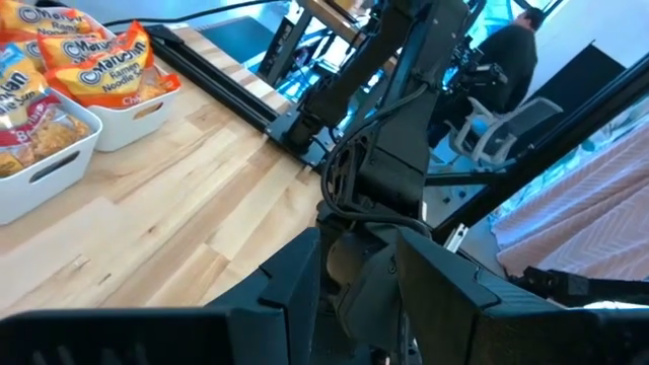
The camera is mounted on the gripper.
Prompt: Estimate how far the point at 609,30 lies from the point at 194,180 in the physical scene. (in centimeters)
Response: approx. 541.9 cm

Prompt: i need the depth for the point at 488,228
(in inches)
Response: approx. 131.8 in

